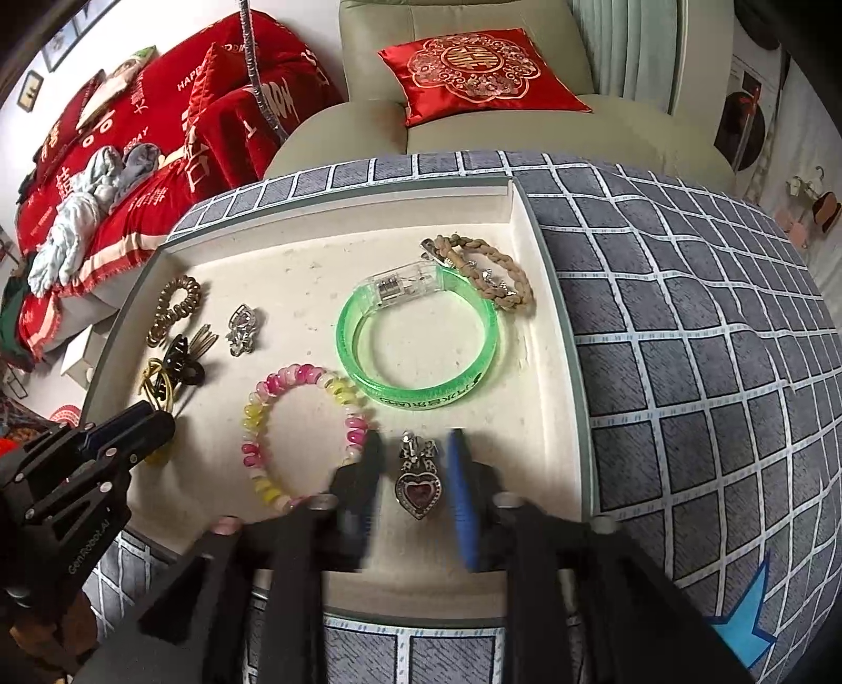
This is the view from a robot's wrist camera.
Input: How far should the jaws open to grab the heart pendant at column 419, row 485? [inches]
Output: About 0.6 in across.
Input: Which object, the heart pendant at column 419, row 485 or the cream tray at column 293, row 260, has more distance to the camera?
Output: The cream tray is deeper.
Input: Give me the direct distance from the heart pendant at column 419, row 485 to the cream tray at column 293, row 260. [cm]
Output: 16.6 cm or so.
